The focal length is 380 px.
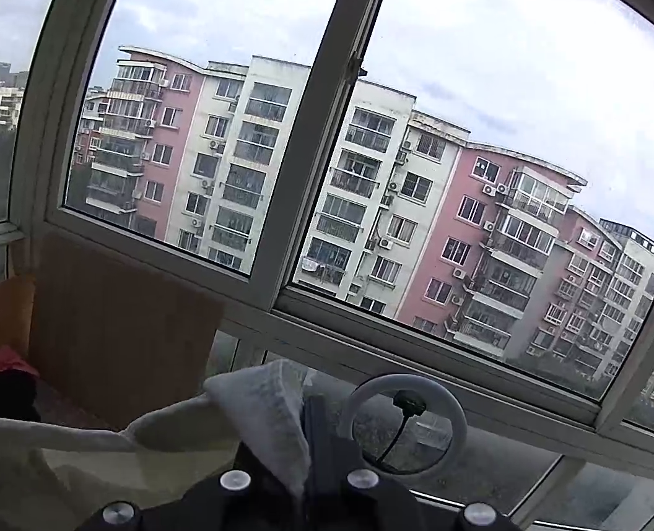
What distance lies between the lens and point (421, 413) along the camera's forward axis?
0.74 metres

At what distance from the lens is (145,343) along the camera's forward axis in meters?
0.77

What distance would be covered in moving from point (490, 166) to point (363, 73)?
303 millimetres

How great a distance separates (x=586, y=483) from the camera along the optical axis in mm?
815

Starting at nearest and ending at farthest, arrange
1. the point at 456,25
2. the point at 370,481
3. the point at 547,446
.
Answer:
the point at 370,481 → the point at 456,25 → the point at 547,446

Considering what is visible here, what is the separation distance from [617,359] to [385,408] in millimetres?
614

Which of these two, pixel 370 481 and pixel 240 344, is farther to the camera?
pixel 240 344

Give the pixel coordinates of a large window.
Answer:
(361, 78)

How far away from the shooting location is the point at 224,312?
0.78 metres

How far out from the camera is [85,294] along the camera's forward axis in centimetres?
78.6

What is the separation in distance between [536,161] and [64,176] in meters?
1.09

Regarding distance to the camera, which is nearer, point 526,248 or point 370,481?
point 370,481

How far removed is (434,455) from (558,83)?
844mm

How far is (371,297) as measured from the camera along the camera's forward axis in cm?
79.6

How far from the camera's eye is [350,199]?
0.75 metres

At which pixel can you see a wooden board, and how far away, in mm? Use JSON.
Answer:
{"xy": [119, 326], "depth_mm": 779}

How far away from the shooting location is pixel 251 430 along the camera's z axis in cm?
9.5

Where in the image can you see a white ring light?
[401, 428]

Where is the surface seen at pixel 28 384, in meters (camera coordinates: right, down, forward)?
(-0.708, 0.266, 0.670)

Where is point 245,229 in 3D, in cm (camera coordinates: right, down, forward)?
(-16.7, -7.6, 77.4)
